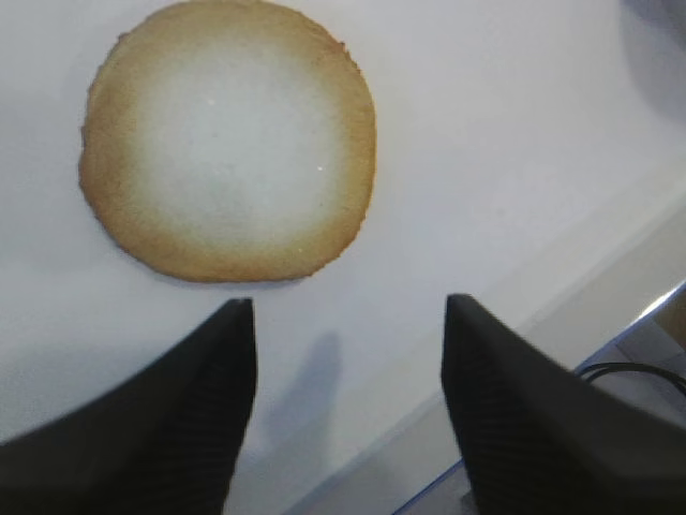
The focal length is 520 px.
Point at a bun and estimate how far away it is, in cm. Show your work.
Location: (230, 141)
Endpoints: (83, 141), (376, 141)
Apparent size = 376 - 83 = 293 px
Physical size ≈ 9.4 cm
Distance = focal length · physical size / apparent size = 520 · 9.4 / 293 = 16.7 cm
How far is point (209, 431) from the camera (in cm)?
8.7
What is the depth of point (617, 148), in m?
0.211
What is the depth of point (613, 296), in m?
0.215
